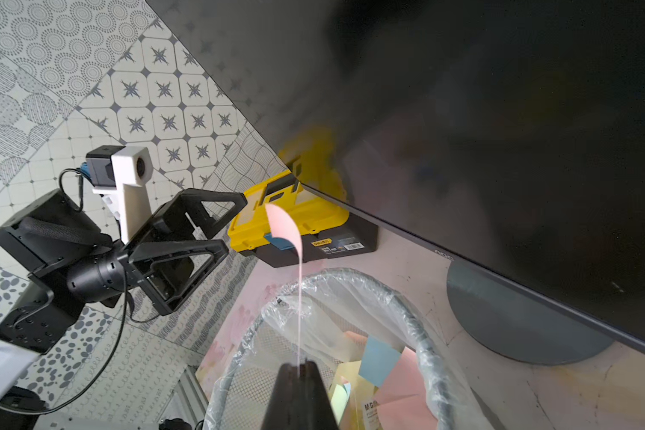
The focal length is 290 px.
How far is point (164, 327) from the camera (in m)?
0.829
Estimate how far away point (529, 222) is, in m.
0.175
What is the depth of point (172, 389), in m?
0.858
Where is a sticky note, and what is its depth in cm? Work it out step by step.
Position in the image: (380, 358)
Edges: (365, 379), (386, 343)
Size in pixels = sqrt((386 - 365)^2 + (379 - 343)^2) = 42 px
Actual size: about 4.7 cm
Distance = focal length * actual size / size in pixels = 290 * 4.7 / 42 = 32.5 cm
